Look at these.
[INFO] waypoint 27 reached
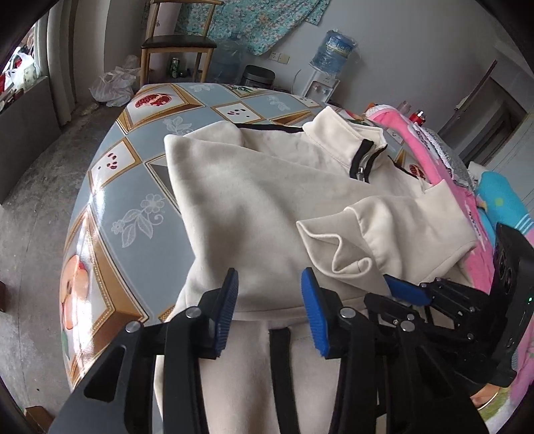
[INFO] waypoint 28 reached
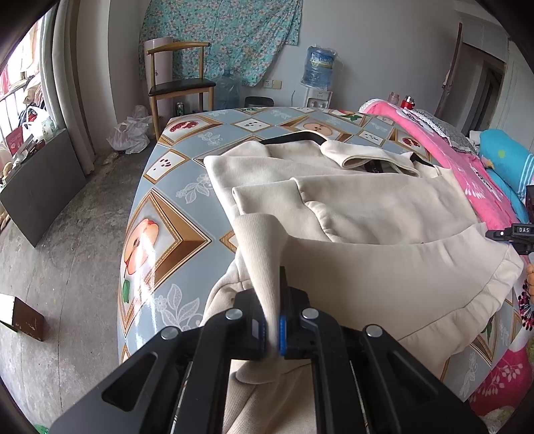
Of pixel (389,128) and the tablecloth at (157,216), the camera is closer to the tablecloth at (157,216).
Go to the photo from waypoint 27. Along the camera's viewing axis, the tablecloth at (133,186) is 0.169 metres out.
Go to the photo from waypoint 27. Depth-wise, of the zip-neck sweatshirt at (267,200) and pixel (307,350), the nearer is pixel (307,350).
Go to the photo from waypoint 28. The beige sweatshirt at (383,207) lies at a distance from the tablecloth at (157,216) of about 0.281 metres.
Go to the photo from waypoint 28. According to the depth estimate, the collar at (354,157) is 0.293 metres from the camera.
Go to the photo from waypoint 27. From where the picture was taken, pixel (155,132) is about 0.213 metres away.
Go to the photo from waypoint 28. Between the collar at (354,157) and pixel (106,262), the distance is 0.882 metres.
